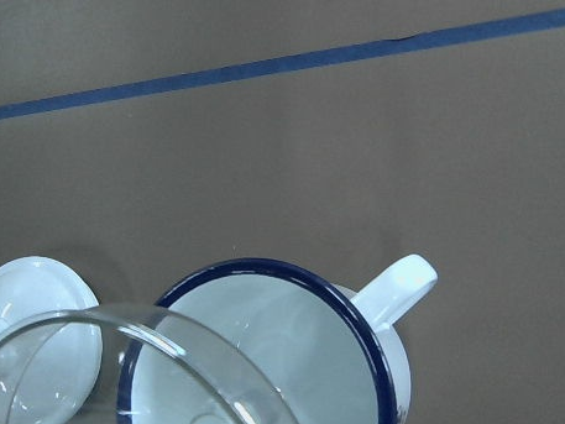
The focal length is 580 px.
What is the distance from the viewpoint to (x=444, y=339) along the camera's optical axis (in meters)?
0.287

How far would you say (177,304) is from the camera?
24.1cm

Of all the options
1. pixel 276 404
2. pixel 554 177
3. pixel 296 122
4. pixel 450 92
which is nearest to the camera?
pixel 276 404

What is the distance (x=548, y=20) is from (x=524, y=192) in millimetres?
89

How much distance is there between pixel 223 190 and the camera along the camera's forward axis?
33.9 centimetres

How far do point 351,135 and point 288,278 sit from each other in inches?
4.81

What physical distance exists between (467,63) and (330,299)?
0.161 metres

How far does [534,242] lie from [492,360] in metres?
0.060

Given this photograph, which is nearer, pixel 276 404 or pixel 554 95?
pixel 276 404

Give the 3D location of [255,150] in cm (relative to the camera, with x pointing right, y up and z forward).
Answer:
(-1.6, 3.6, 33.6)

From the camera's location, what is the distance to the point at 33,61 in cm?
40.3

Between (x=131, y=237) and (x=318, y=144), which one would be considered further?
(x=131, y=237)

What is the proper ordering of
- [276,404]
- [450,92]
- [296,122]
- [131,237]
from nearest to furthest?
[276,404] < [450,92] < [296,122] < [131,237]

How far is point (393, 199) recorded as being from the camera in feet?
1.001

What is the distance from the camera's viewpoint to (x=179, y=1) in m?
0.369

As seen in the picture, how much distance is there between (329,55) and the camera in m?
0.329

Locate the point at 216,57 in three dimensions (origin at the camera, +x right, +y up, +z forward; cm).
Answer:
(-4.1, 9.6, 35.3)

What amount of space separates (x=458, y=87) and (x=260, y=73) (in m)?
0.114

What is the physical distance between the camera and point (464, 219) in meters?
0.292

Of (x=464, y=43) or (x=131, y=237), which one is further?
(x=131, y=237)

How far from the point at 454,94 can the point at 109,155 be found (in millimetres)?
215

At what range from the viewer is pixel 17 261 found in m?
0.368

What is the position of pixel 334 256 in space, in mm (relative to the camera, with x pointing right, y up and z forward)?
(28, -24, 311)
